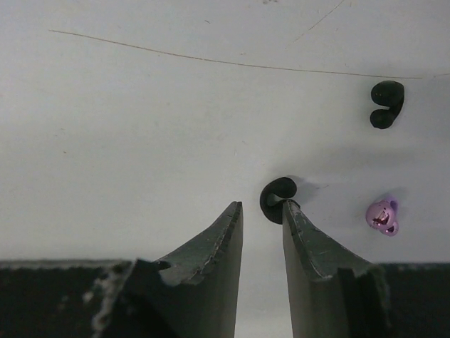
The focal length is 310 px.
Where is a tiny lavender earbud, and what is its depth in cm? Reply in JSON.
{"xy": [381, 214], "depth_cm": 19.9}
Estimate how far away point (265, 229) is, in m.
0.189
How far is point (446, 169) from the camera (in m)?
0.215
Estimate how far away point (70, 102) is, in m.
0.134
